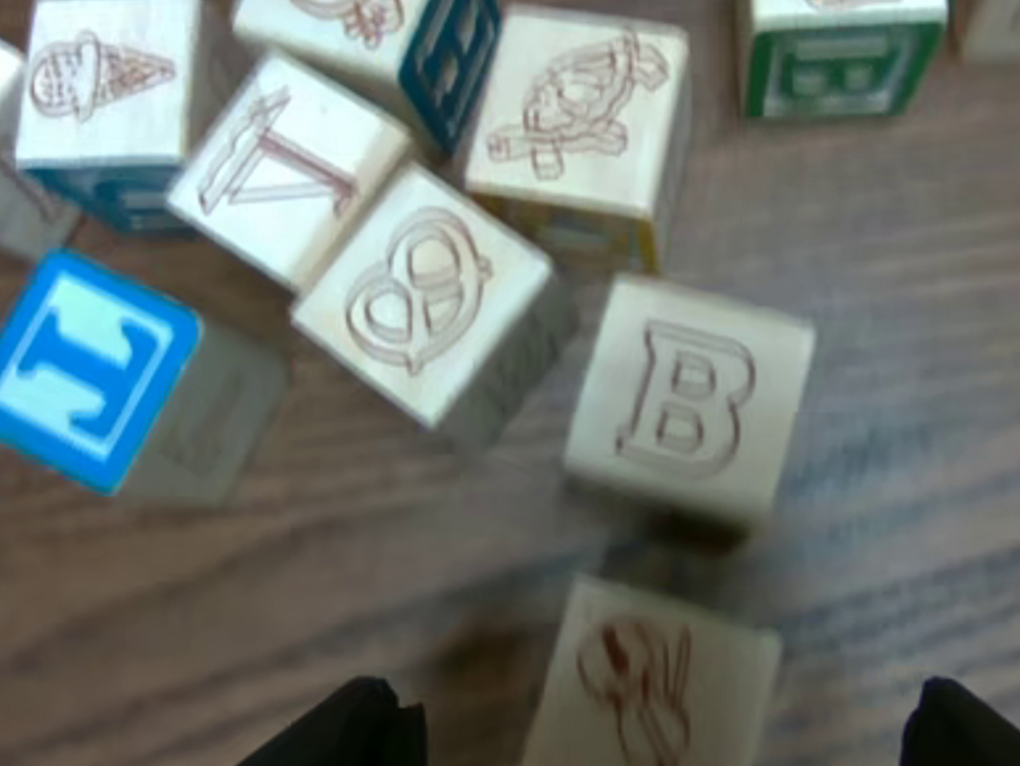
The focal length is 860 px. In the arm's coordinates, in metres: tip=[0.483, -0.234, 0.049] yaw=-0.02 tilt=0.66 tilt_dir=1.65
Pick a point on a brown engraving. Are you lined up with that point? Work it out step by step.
Brown engraving: pixel (648, 701)
Going straight down, the gripper lands at: (636, 703)
Error right in the image ≈ 0.002 m
Error up in the image ≈ 0.001 m
Image right, in the arm's axes = (cos(yaw), sin(yaw)) = (cos(-0.02), sin(-0.02)) = (1.000, -0.020)
Image up, in the arm's axes = (-sin(yaw), cos(yaw)) = (0.020, 1.000)
Move = error right · image right + error up · image up = 0.002 · (1.000, -0.020) + 0.001 · (0.020, 1.000) = (0.002, 0.001) m
Target = tip + move = (0.483, -0.234) + (0.002, 0.001) = (0.485, -0.233) m
Length of the move = √(0.002² + 0.001²) = 0.002 m
Lined up (within 0.02 m)? 0.002 < 0.02, so yes
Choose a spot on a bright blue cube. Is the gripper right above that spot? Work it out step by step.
Bright blue cube: pixel (83, 368)
Going straight down, the gripper lands at: (636, 703)
Error right in the image ≈ -0.085 m
Error up in the image ≈ 0.047 m
Image right, in the arm's axes = (cos(yaw), sin(yaw)) = (cos(-0.02), sin(-0.02)) = (1.000, -0.020)
Image up, in the arm's axes = (-sin(yaw), cos(yaw)) = (0.020, 1.000)
Move = error right · image right + error up · image up = -0.085 · (1.000, -0.020) + 0.047 · (0.020, 1.000) = (-0.084, 0.049) m
Target = tip + move = (0.483, -0.234) + (-0.084, 0.049) = (0.399, -0.185) m
Length of the move = √((-0.084)² + 0.049²) = 0.097 m
Lined up (within 0.02 m)? 0.097 ≥ 0.02, so no
